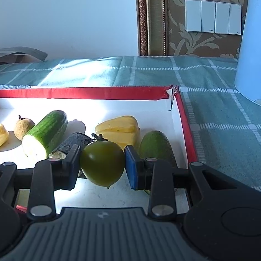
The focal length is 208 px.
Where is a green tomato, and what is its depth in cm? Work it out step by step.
Pixel: (102, 162)
Edges: (83, 149), (122, 173)
Span in the image = √((122 − 83)² + (173 − 149)²) = 46 px
True span ≈ 3.0 cm
Depth = focal length × true span / span in the image = 208 × 3.0 / 46 = 13.6 cm
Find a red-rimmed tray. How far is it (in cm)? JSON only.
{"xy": [74, 92], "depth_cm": 29.8}
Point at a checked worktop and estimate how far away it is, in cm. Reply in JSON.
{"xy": [242, 137], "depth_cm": 21.1}
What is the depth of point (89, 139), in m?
0.191
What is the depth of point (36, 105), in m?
0.305
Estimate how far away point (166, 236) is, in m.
0.045
